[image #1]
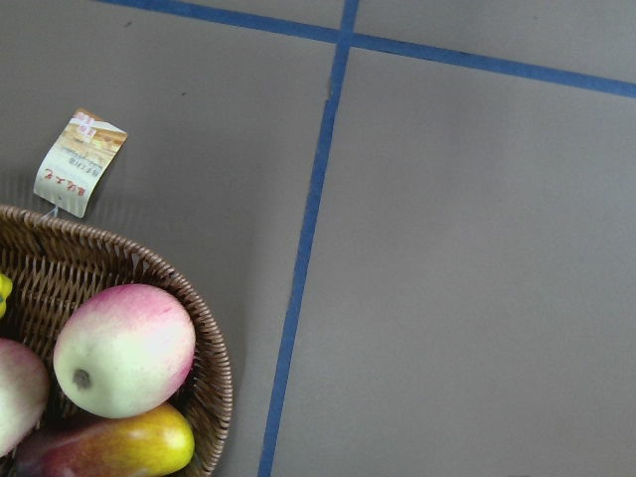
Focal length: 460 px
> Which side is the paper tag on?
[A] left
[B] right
A
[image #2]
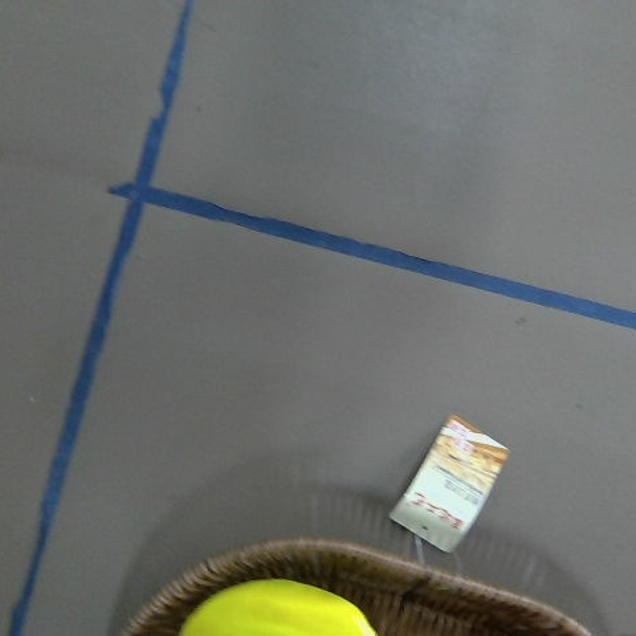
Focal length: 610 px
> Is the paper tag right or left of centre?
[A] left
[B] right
B
